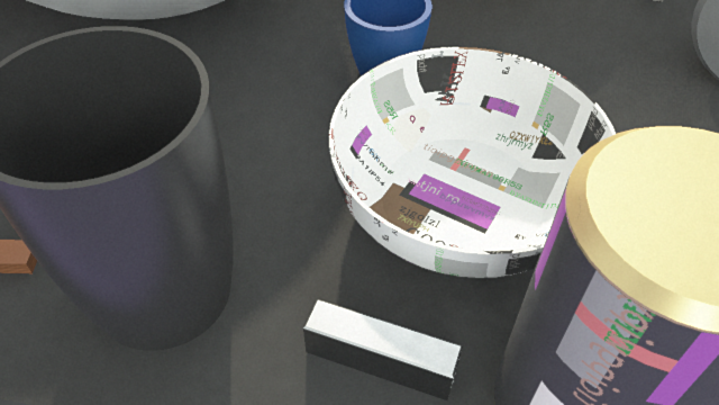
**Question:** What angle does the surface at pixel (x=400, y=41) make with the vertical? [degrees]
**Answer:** 4

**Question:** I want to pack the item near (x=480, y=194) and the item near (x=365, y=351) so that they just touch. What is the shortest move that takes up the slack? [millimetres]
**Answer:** 28

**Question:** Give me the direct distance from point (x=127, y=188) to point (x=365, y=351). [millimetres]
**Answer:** 111

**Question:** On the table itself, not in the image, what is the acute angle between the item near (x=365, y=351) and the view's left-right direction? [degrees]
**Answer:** 20

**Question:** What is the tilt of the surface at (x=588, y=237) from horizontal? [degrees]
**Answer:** 45

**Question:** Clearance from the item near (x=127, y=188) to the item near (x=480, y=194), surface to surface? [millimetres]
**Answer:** 46

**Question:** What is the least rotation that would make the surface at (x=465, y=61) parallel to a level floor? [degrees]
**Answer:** 86

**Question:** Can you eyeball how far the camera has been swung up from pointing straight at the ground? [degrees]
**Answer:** 40

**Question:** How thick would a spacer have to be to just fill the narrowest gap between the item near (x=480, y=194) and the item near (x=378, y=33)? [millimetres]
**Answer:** 17

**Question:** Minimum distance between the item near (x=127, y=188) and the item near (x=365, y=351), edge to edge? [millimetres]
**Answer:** 37

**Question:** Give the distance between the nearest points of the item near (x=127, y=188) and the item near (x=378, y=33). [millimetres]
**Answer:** 122

